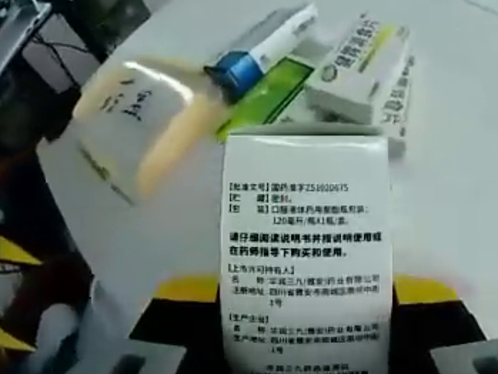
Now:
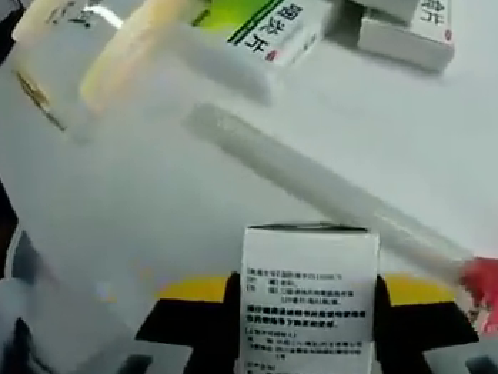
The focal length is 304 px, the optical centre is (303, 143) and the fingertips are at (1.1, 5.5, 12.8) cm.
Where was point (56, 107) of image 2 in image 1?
[121, 183]
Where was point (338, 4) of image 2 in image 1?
[320, 112]
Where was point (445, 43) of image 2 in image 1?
[399, 139]
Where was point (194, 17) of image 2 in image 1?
[218, 127]
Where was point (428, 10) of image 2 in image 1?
[388, 112]
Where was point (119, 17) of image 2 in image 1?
[163, 116]
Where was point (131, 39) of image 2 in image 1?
[174, 140]
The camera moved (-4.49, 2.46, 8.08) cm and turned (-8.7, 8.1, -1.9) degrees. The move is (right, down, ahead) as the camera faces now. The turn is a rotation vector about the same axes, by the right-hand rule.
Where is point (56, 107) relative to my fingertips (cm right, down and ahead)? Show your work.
Same point in image 1: (121, 183)
Lens distortion: too large to triangulate
Depth by eye: about 18.8 cm
Right of the camera: about -20.4 cm
Down from the camera: about -2.9 cm
Offset = (right, down, depth) - fingertips = (-20.4, -2.9, 18.8) - (1.1, 5.5, 12.8) = (-21.5, -8.4, 6.0) cm
Between the fingers? no
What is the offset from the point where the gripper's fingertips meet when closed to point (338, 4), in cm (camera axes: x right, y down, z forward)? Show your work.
Same point in image 1: (320, 112)
Lens distortion: too large to triangulate
Depth by eye: about 19.1 cm
Right of the camera: about 2.4 cm
Down from the camera: about -9.4 cm
Offset = (right, down, depth) - fingertips = (2.4, -9.4, 19.1) - (1.1, 5.5, 12.8) = (1.3, -14.9, 6.3) cm
Between the fingers? no
